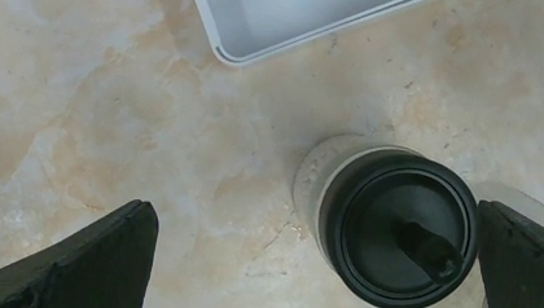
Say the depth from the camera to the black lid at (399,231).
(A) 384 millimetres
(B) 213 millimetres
B

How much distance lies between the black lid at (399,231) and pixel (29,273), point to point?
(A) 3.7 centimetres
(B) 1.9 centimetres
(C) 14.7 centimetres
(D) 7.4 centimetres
C

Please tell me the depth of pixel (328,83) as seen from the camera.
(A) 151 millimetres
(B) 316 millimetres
B

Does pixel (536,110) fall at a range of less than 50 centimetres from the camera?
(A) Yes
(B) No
A

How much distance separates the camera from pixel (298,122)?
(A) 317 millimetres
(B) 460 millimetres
A

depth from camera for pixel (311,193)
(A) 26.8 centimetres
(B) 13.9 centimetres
A

